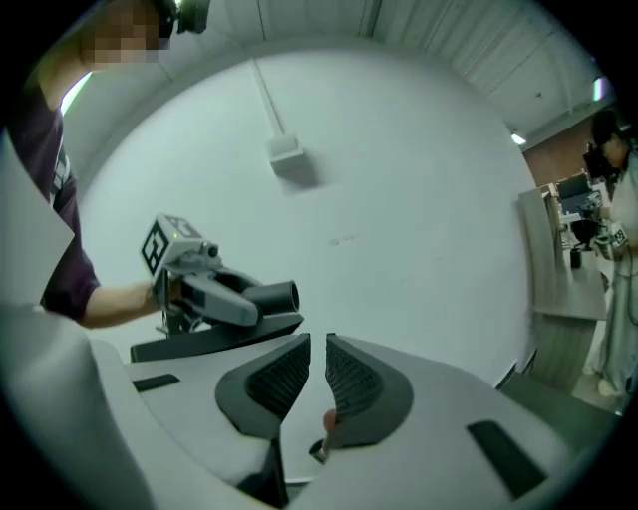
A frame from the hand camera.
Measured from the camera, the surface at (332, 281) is 0.36 metres away.
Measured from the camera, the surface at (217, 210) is 0.35 metres away.
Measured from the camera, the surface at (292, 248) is 0.36 metres away.
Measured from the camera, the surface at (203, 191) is 0.35 metres away.
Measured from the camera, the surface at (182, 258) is 0.15 metres away.
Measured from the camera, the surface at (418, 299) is 0.37 metres away.
